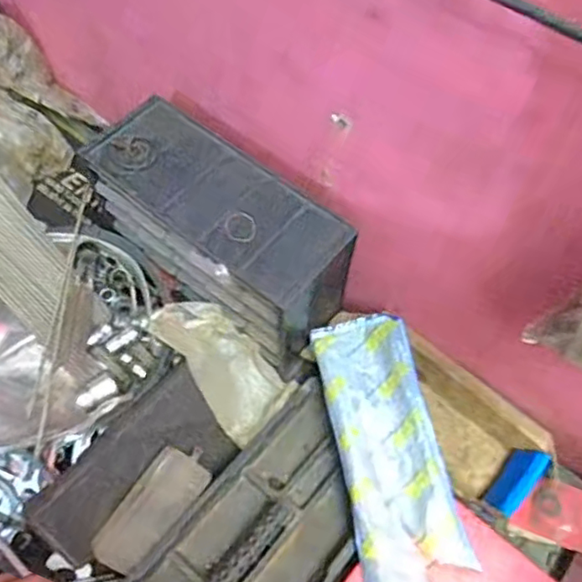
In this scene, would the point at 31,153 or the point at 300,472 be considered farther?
the point at 31,153

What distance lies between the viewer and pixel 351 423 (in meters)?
0.65

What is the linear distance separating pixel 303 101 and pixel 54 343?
0.38 metres

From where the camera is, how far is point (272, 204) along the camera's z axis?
61.1 centimetres

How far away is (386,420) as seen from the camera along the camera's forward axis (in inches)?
25.47

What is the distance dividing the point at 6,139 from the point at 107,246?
0.23 metres

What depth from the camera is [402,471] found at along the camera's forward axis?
62.3cm

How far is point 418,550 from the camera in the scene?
1.958 feet

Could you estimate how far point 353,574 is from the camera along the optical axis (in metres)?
0.60

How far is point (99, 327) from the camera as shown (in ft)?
2.23

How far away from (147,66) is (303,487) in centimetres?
53.8

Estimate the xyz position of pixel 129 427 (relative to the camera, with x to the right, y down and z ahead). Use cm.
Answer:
(-17.0, 14.4, 61.5)

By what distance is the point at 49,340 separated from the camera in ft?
2.17

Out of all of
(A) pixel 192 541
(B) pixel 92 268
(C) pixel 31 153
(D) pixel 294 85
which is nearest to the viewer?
(D) pixel 294 85

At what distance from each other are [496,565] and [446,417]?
169mm

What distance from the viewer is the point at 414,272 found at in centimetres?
64.0

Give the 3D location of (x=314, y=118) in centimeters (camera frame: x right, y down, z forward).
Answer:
(2.4, -17.1, 57.7)

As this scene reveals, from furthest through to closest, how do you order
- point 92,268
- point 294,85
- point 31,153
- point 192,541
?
point 31,153 > point 92,268 > point 192,541 > point 294,85

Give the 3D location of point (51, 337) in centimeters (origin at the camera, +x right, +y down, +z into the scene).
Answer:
(-27.2, 5.3, 66.1)

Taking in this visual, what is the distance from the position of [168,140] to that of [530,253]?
1.282 feet

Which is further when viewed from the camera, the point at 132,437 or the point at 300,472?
the point at 300,472

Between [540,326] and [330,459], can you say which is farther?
[330,459]

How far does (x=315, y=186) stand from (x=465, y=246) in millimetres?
184
